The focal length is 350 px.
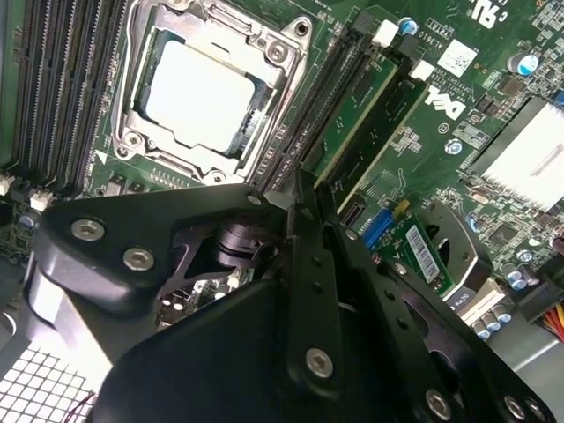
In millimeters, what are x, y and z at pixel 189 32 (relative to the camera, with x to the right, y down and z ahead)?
(-39, -75, 146)

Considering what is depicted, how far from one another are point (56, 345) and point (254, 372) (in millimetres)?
45

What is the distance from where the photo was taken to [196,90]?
158 mm

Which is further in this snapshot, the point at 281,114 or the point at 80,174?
the point at 80,174

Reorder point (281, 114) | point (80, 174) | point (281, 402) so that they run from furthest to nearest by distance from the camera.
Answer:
point (80, 174), point (281, 114), point (281, 402)

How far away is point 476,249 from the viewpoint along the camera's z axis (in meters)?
0.131

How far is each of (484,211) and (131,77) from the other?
0.639 ft

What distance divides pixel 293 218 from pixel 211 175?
0.265ft

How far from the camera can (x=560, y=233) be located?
0.197 meters

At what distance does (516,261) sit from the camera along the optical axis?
0.683 ft

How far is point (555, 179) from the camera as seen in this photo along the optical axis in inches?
6.57

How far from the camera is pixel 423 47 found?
15.1cm

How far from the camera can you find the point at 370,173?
184 millimetres

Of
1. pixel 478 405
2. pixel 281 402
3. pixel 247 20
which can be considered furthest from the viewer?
pixel 247 20

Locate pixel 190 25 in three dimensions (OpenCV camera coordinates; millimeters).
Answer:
(-38, -77, 145)

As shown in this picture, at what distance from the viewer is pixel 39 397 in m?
0.182

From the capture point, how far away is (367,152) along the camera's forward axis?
0.507 ft

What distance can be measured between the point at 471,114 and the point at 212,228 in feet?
0.451

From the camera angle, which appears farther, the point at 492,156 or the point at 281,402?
the point at 492,156

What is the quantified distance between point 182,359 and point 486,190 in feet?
0.597

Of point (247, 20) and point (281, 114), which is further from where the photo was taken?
point (281, 114)

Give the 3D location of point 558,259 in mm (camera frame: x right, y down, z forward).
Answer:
(162, 29, 202)

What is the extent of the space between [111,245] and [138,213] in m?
0.014
